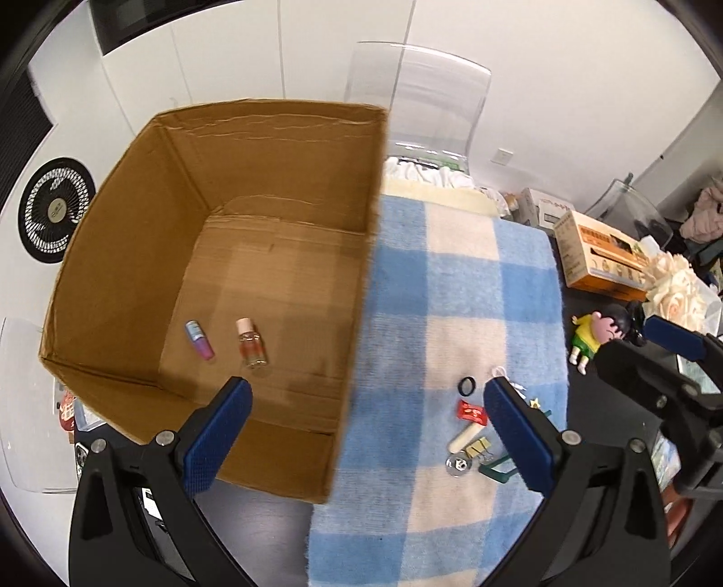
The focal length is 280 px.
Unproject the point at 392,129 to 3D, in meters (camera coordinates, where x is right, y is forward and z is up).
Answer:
(0.101, 1.011, 0.711)

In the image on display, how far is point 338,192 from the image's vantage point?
0.328 m

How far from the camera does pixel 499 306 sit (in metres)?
0.393

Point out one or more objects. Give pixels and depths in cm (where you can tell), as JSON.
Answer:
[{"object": "black fan", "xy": [54, 209]}, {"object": "small purple tube", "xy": [199, 339], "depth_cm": 30.6}, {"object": "open cardboard box", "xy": [135, 235], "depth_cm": 22.8}, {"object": "pink cap", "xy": [244, 326], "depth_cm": 31.3}]

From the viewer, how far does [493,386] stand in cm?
10.1

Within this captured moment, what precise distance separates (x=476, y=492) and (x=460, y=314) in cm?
26.4

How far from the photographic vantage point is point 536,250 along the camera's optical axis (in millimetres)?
439

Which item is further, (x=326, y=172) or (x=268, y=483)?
(x=326, y=172)

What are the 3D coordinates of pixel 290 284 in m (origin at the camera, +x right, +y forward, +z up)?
(-0.102, 0.358, 0.019)

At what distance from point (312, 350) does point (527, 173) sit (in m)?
1.386

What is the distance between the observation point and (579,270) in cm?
39.4

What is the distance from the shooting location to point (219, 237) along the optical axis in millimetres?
373

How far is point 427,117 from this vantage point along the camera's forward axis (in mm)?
926

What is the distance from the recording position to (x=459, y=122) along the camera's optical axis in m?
0.806

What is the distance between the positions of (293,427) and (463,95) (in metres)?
1.017

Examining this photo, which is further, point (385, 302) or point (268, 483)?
point (385, 302)

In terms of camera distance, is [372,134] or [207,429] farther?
[372,134]

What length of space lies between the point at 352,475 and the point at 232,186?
41.7 centimetres
